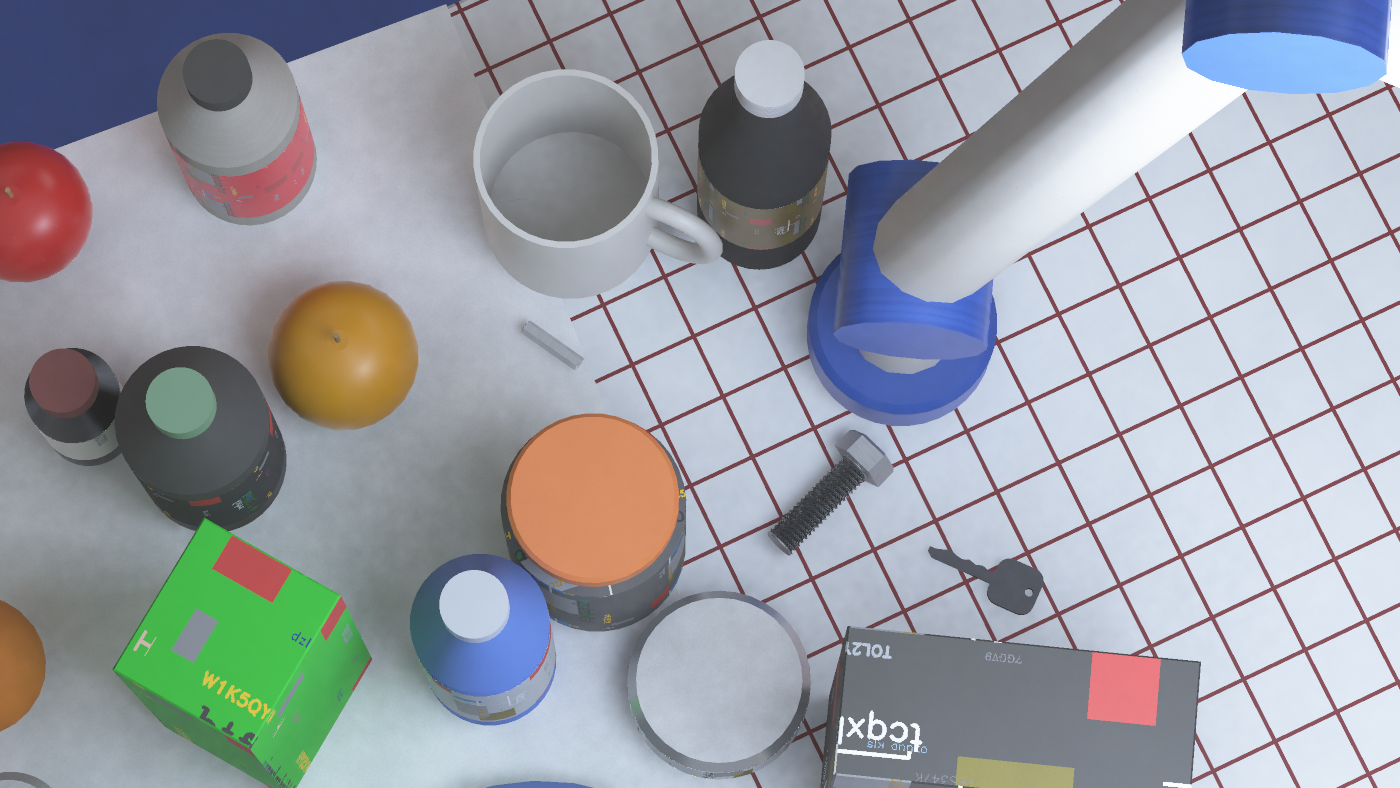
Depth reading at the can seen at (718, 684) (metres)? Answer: 1.92
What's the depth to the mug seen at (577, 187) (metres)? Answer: 2.00
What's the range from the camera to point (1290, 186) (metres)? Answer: 2.00
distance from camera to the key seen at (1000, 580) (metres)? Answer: 1.96
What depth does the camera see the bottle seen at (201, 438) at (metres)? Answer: 1.85
